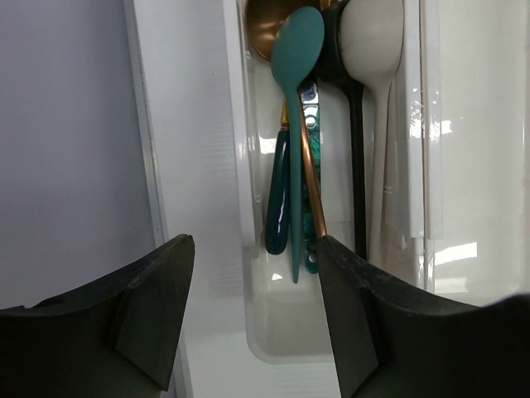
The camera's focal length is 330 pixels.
How much space is there between your fingertips and the beige spoon seen at (373, 33) in millimeters?
=> 119 mm
left shift needed to align gripper with the teal spoon seen at (296, 50)?
=> No
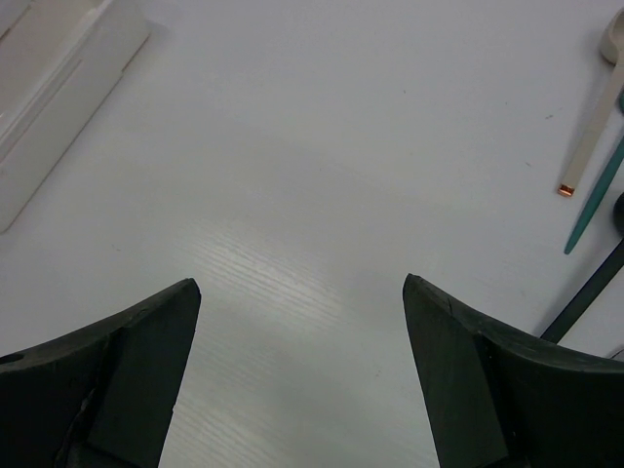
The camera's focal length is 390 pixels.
How much space is there between your fingertips and the beige handle seen at (590, 146) in millimeters?
=> 295 mm
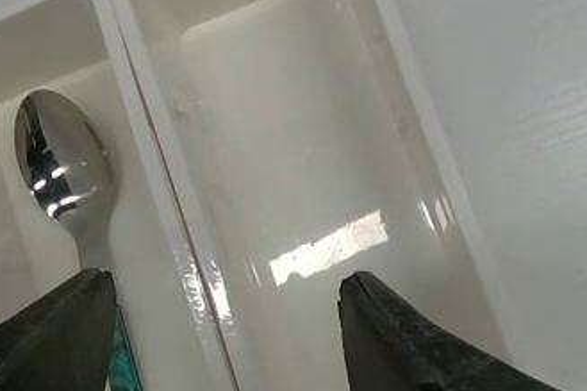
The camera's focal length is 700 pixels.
How much space is there between your fingertips and the teal-handled silver spoon seen at (70, 168) in millimeters?
=> 167 mm
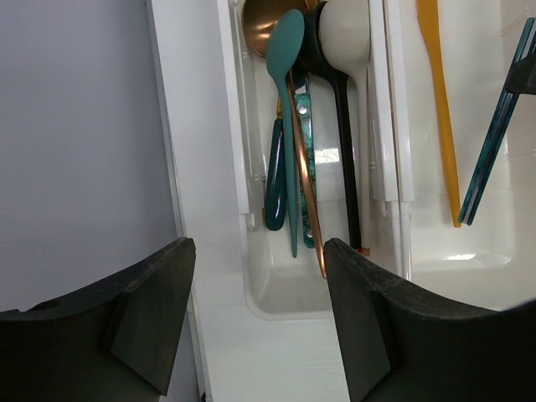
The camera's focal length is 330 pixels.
How much space is there between your fingertips and the orange knife seen at (440, 126) in millimeters?
=> 171 mm
